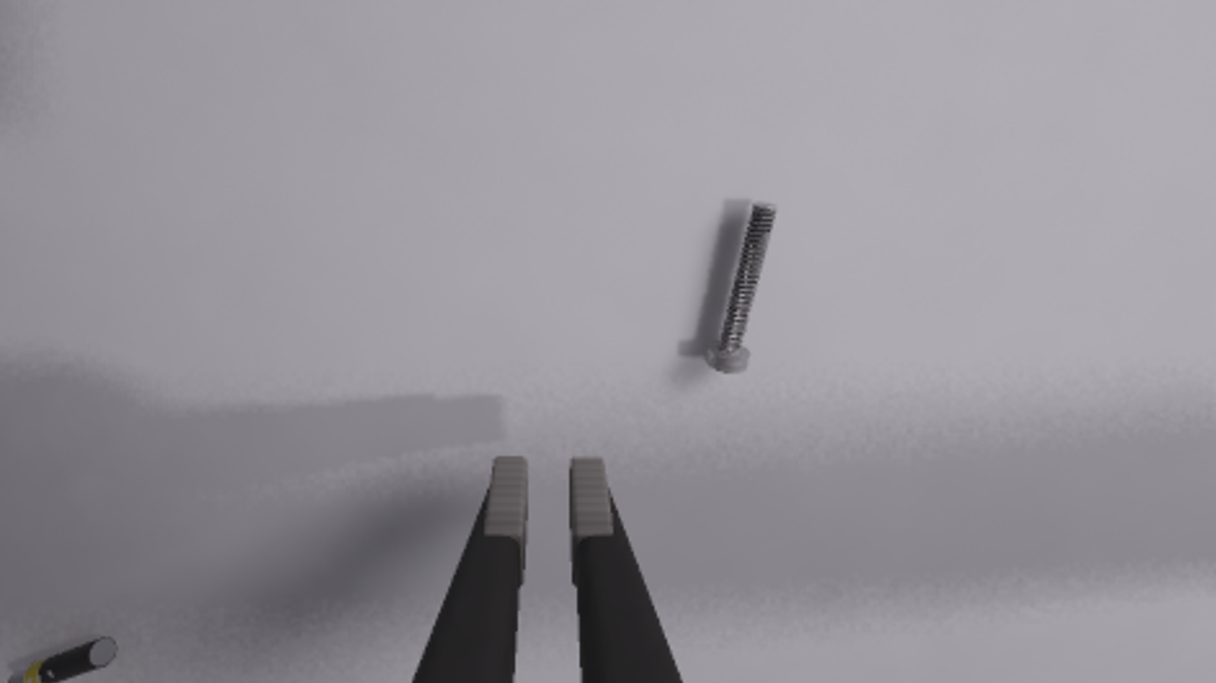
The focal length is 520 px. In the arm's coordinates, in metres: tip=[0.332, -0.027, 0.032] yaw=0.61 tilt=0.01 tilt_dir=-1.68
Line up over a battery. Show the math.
Battery: pixel (63, 666)
Spot straight below the gripper: (550, 408)
Offset right in the image ~ -0.187 m
Offset up in the image ~ -0.116 m
Image right, in the arm's axes = (cos(yaw), sin(yaw)) = (cos(0.61), sin(0.61)) = (0.820, 0.573)
Image up, in the arm's axes = (-sin(yaw), cos(yaw)) = (-0.573, 0.820)
Move = offset right * image right + offset up * image up = -0.187 * (0.820, 0.573) + (-0.116) * (-0.573, 0.820) = (-0.087, -0.202) m
New position = tip + move = (0.332, -0.027) + (-0.087, -0.202) = (0.245, -0.229) m
Distance to move = sqrt((-0.087)**2 + (-0.202)**2) = 0.220 m
Lined up before moving (within 0.02 m)? 0.220 >= 0.02, so no
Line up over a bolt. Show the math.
Bolt: pixel (745, 284)
Spot straight below the gripper: (550, 408)
Offset right in the image ~ 0.049 m
Offset up in the image ~ 0.044 m
Image right, in the arm's axes = (cos(yaw), sin(yaw)) = (cos(0.61), sin(0.61)) = (0.820, 0.573)
Image up, in the arm's axes = (-sin(yaw), cos(yaw)) = (-0.573, 0.820)
Move = offset right * image right + offset up * image up = 0.049 * (0.820, 0.573) + 0.044 * (-0.573, 0.820) = (0.015, 0.064) m
New position = tip + move = (0.332, -0.027) + (0.015, 0.064) = (0.347, 0.037) m
Distance to move = sqrt(0.015**2 + 0.064**2) = 0.066 m
Lined up before moving (within 0.02 m)? 0.066 >= 0.02, so no
